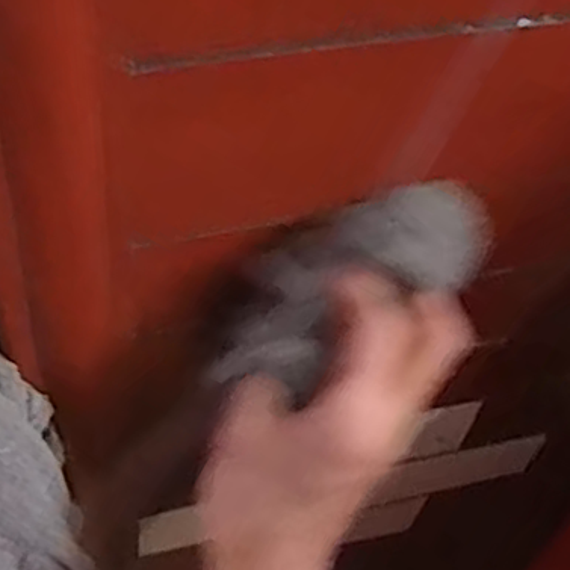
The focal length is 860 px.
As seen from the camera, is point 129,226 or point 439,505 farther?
point 439,505

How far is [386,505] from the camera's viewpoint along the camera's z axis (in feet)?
1.993

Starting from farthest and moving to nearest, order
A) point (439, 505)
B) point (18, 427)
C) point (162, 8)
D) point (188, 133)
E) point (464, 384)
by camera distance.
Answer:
point (439, 505), point (464, 384), point (18, 427), point (188, 133), point (162, 8)

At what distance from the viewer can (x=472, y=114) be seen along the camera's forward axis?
1.141ft

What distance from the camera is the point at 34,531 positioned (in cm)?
34.0

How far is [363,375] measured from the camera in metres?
0.334

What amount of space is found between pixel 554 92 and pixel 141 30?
175 millimetres

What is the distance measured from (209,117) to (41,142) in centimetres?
6.1

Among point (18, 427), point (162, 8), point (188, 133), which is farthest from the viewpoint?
point (18, 427)

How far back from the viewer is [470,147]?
0.365 m

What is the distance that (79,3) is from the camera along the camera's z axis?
25.0 cm

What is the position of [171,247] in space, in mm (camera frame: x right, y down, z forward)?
(-46, -15, 343)

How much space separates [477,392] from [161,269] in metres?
0.250

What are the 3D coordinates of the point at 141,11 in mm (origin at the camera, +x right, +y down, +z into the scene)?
(-44, -82, 261)

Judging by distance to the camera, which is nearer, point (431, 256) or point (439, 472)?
point (431, 256)

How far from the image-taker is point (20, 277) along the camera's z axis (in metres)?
0.329

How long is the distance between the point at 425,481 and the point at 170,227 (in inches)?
13.13

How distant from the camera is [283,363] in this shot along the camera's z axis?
13.66 inches

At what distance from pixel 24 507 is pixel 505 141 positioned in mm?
246

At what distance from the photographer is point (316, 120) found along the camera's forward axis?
0.324 metres

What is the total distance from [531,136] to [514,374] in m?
0.190

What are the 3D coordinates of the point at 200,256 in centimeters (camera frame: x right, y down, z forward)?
(-3.5, -1.2, 35.7)

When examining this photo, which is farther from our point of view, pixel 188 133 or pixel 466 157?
pixel 466 157
